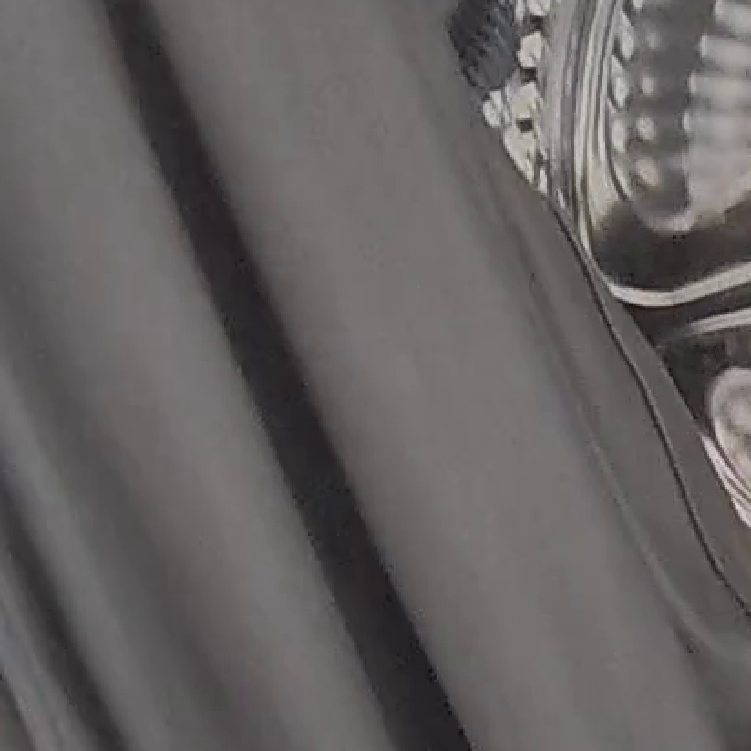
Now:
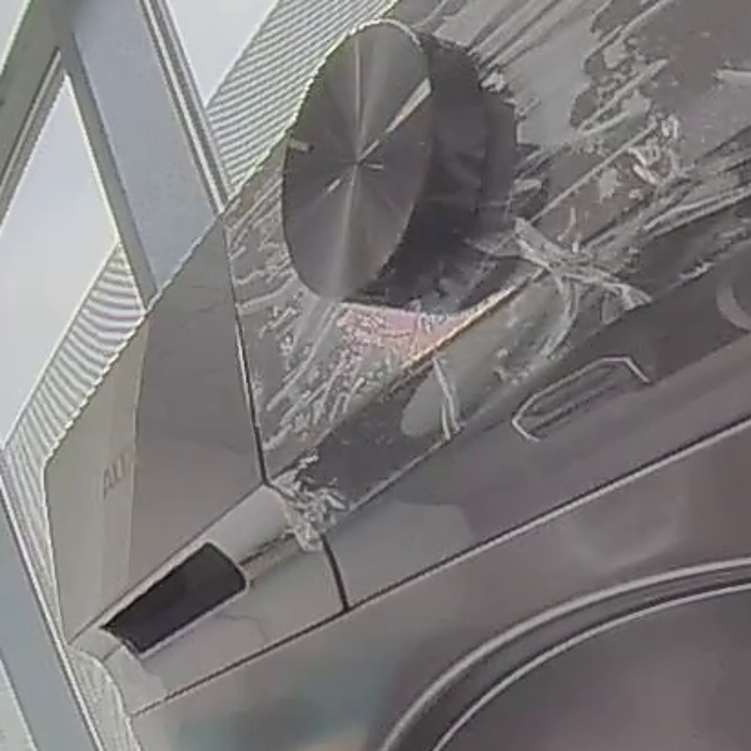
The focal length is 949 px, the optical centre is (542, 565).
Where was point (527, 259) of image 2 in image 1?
out of view
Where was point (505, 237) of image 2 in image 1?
out of view
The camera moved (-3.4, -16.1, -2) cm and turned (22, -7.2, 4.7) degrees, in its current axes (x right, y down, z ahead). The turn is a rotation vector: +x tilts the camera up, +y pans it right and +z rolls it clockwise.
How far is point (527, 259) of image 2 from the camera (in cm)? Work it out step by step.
In image 1: out of view, so can't triangulate
Estimated depth ≈ 17.1 cm
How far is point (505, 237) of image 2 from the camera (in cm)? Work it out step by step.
In image 1: out of view, so can't triangulate
Estimated depth ≈ 17.5 cm
